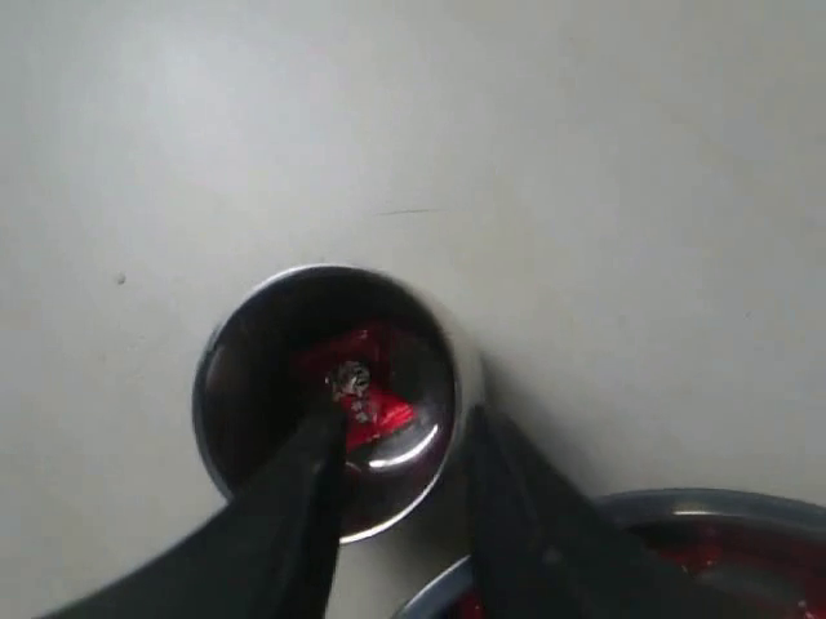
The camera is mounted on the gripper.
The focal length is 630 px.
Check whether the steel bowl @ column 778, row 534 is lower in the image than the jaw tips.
Yes.
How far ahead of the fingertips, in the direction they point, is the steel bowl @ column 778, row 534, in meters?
0.035 m.
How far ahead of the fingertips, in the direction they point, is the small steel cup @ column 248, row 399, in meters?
0.049 m.
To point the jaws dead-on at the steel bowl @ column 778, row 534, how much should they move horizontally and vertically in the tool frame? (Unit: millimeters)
Go 99 mm right and 51 mm down.
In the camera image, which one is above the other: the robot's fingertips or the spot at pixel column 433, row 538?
The robot's fingertips appear above the spot at pixel column 433, row 538 in the camera image.
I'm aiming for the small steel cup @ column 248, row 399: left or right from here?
Left!
